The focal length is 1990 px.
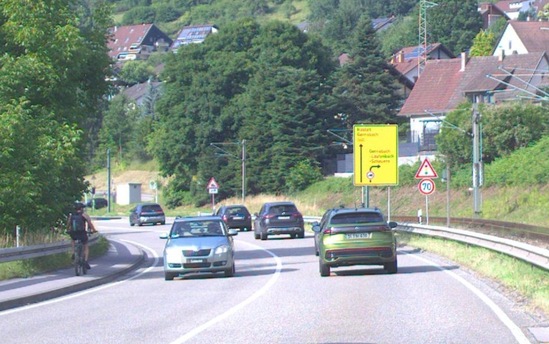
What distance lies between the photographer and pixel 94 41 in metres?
59.7

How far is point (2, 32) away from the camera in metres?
59.7

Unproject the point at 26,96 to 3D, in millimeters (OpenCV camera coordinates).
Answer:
(-6411, -1932, 52180)

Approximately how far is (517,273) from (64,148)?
57.8ft

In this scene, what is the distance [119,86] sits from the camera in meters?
65.1

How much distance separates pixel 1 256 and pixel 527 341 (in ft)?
73.5

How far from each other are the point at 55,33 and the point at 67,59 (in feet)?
2.80

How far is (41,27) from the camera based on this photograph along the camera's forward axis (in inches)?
2329

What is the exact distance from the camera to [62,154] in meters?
51.2

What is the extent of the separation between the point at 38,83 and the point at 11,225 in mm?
4287

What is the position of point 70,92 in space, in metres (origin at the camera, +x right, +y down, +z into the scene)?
(-6.26, -2.43, 61.85)

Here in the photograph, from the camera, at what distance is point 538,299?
97.3 feet

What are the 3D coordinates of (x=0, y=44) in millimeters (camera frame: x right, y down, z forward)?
(-7069, -3270, 52218)

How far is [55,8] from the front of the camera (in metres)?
60.8

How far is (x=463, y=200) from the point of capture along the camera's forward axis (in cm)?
6532

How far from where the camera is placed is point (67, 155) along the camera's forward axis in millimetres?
51275
